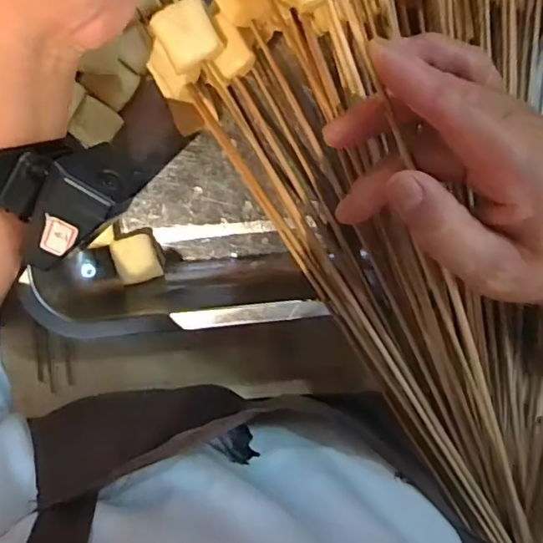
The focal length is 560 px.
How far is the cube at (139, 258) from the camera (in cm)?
34.8
